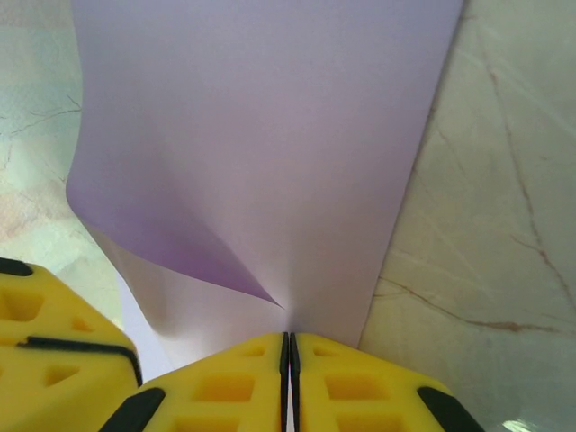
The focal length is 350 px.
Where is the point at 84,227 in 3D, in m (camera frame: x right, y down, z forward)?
(-0.081, 0.004, 0.142)

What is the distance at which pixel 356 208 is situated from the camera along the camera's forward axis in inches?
2.70

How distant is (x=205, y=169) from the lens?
0.089 metres

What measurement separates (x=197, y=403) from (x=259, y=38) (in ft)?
0.219

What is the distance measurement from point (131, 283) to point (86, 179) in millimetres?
42

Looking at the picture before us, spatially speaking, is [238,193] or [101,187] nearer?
[238,193]

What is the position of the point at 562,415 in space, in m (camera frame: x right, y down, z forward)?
(0.048, 0.034, 0.061)

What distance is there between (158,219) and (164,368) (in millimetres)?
76

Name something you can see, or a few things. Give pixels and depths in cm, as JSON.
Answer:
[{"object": "paper", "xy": [270, 126], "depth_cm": 7.3}]

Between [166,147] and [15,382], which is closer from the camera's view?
[15,382]

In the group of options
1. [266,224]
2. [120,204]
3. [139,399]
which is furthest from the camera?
[120,204]

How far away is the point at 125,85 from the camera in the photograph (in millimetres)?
95

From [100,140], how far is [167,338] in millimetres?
76

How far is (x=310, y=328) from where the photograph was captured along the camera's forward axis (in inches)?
3.50

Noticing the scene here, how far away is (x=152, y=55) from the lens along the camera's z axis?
0.084 metres

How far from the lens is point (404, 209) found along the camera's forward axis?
0.208 feet

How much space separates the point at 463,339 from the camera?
2.60 inches

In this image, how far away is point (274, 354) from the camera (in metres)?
0.076
